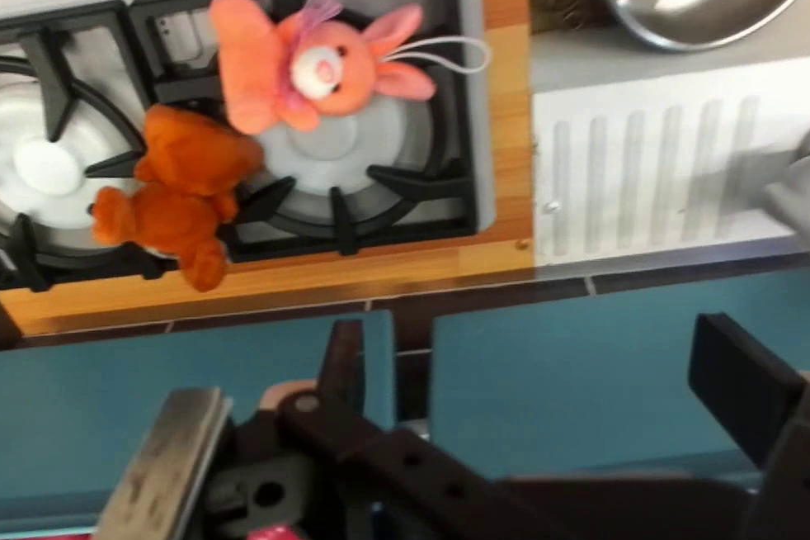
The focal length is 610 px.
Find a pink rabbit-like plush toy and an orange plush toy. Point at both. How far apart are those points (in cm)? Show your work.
Pink rabbit-like plush toy: at (324, 67), depth ≈ 22.8 cm
Orange plush toy: at (185, 182), depth ≈ 27.6 cm
Offset across the image ≈ 8.1 cm
Depth offset = 27.6 − 22.8 = 4.8 cm
Straight-line distance = √(offset across the image² + depth offset²) = √(8.1² + 4.8²) = 9.4 cm
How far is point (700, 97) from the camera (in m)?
0.30
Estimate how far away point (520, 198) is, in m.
0.33
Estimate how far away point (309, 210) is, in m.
0.31
